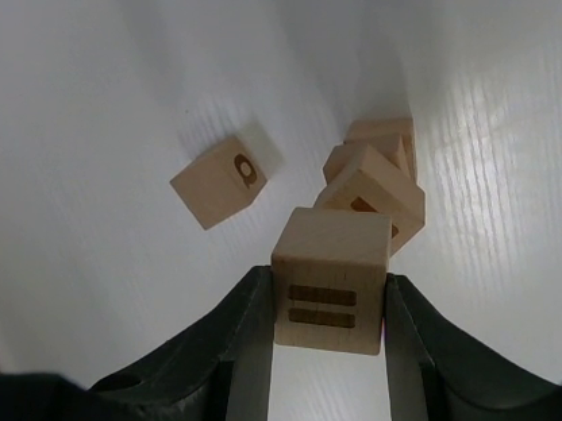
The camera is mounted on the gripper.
(1) Give your best guess for how wide the loose cube at (219,181) is. Give it in millimeters. Answer in a sentence.
Solution: The estimated width of the loose cube at (219,181) is 40 millimeters.
(2) How long would a straight line from the loose cube at (219,181) to the top block at (330,298) be (millimeters)? Answer in a sentence.
Solution: The segment joining the loose cube at (219,181) and the top block at (330,298) has a length of 125 millimeters.
(3) Next: the top block at (330,298) or the loose cube at (219,181), which is closer to the camera? Answer in a sentence.
Solution: When the top block at (330,298) and the loose cube at (219,181) are compared by distance to the camera, the closer is the top block.
